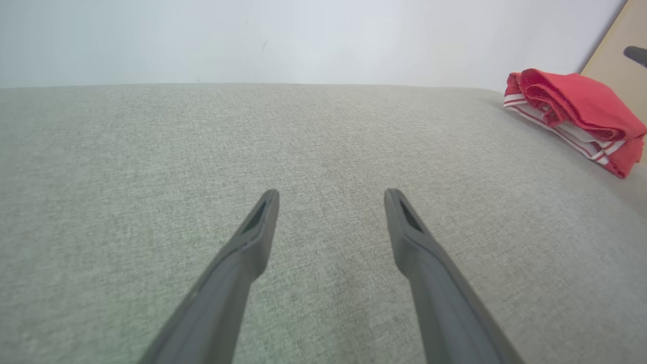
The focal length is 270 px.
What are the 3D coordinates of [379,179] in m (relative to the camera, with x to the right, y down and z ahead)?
(0.038, -0.002, 0.179)

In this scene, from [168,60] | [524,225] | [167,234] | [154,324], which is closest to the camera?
[154,324]

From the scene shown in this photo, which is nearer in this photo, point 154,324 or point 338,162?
point 154,324

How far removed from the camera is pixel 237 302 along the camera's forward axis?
7.1cm

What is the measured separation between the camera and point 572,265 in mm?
155

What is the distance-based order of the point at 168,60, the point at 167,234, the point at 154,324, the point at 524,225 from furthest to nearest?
1. the point at 168,60
2. the point at 524,225
3. the point at 167,234
4. the point at 154,324

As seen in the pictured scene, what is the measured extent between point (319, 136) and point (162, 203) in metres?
0.12

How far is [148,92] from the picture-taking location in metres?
0.23

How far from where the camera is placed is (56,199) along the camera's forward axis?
4.79 inches

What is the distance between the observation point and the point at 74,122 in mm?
173

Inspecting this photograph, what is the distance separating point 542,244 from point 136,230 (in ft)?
0.76

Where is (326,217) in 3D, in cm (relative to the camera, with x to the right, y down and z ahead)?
(0.2, 2.0, 14.4)

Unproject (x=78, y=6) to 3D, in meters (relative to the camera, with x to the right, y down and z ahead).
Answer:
(-0.325, -0.234, 0.338)

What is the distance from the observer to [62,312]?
88 millimetres

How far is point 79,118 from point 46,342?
15.8cm

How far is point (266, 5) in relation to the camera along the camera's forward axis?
430mm

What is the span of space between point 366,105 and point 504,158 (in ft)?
0.46

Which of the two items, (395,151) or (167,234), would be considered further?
(395,151)

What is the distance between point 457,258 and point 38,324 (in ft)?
0.59

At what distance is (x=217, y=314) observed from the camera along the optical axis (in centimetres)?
6.2

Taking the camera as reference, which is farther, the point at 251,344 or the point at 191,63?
the point at 191,63

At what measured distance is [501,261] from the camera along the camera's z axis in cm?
14.6

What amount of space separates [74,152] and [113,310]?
10.8 cm
